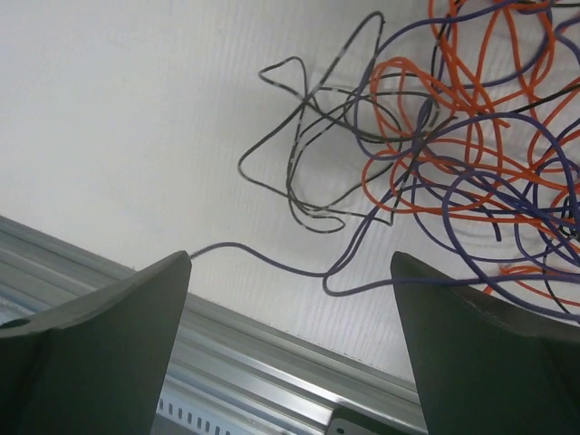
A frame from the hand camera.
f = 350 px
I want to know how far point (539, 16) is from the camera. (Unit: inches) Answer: about 6.5 inches
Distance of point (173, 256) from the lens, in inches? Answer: about 5.3 inches
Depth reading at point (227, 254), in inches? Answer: about 10.5 inches
